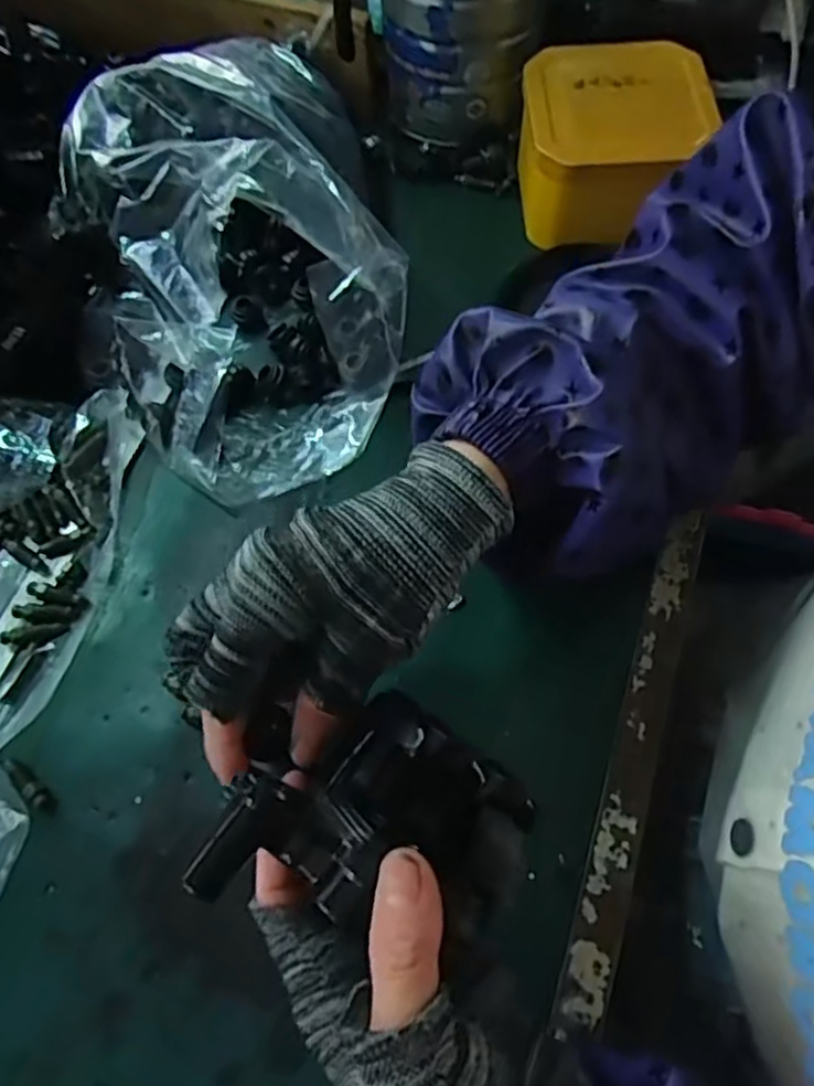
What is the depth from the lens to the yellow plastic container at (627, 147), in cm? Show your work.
Edge pixels: (619, 42), (619, 242)
Actual size across the line of sight ≈ 11.5 cm
Size in pixels = 242 - 42 = 200 px
Focal length ≈ 750 px
Depth = focal length × actual size / size in pixels = 750 × 11.5 / 200 = 43.1 cm
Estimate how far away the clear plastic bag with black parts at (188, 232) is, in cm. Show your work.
Edge pixels: (152, 58), (331, 475)
Actual size across the line of sight ≈ 24.4 cm
Size in pixels = √((331 - 152)² + (475 - 58)²) = 454 px
Depth = focal length × actual size / size in pixels = 750 × 24.4 / 454 = 40.3 cm
